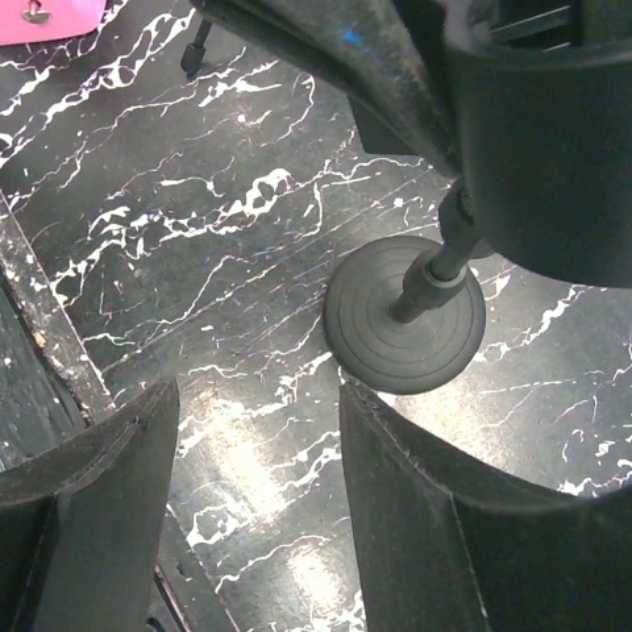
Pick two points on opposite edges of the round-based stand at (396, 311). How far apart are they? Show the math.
Physical size ≈ 11.0 cm
Edge pixels: (341, 266), (464, 367)
Size in the image = √((464 - 341)² + (367 - 266)²) = 159 px
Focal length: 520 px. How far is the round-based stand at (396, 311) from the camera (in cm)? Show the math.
Depth = focal length × physical size / size in the image = 520 × 11.0 / 159 = 36.0 cm
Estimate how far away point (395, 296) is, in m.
0.364
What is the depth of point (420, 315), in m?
0.361
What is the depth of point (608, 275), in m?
0.083
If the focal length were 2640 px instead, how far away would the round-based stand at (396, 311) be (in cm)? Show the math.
Depth = focal length × physical size / size in the image = 2640 × 11.0 / 159 = 182.6 cm
